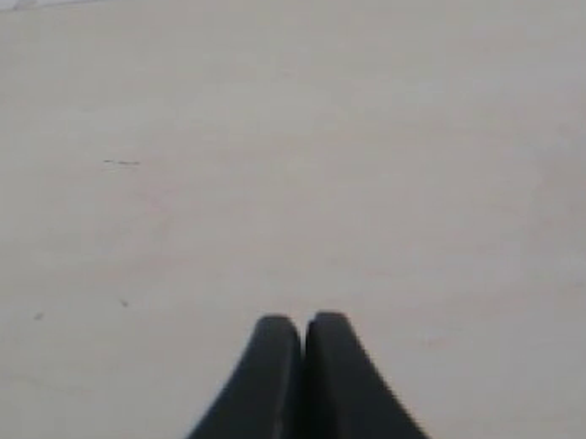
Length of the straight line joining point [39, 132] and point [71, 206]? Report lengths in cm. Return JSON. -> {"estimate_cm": 8.7}
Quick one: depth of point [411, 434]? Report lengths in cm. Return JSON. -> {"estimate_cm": 8.7}
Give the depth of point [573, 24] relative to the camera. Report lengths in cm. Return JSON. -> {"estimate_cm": 53.9}
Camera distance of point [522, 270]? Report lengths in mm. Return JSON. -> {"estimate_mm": 370}
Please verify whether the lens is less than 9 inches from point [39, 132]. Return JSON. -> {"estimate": false}
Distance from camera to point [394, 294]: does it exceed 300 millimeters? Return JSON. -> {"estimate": true}
